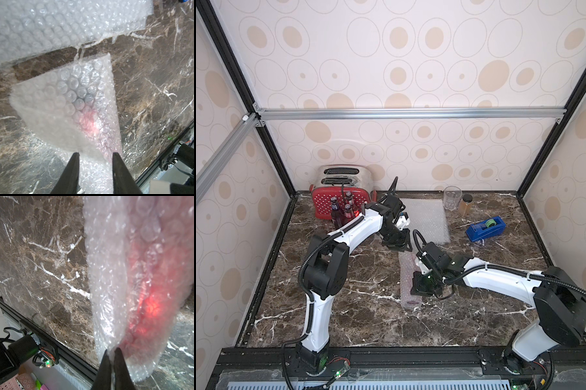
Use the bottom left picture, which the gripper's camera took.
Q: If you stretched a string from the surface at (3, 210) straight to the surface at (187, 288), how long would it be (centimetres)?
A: 35.8 centimetres
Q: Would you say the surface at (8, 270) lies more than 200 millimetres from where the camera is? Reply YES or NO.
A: YES
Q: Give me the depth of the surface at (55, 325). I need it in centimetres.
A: 29.0 centimetres
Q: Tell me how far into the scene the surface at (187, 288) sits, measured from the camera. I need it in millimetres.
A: 90 millimetres
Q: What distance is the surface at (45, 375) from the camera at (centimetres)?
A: 49.9 centimetres
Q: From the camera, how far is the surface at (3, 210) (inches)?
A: 10.1 inches
